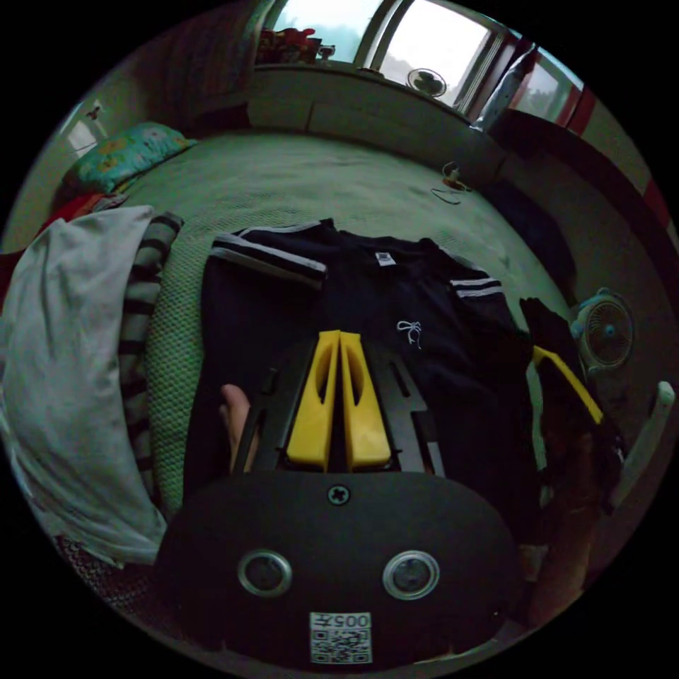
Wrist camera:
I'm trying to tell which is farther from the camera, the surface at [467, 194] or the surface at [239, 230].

That's the surface at [467, 194].

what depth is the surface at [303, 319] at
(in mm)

The surface at [303, 319] sits about 237 mm away.

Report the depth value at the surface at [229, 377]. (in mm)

186 mm from the camera.

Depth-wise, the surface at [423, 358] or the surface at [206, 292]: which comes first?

The surface at [206, 292] is nearer.

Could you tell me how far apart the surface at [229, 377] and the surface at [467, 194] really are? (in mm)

approx 1366 mm

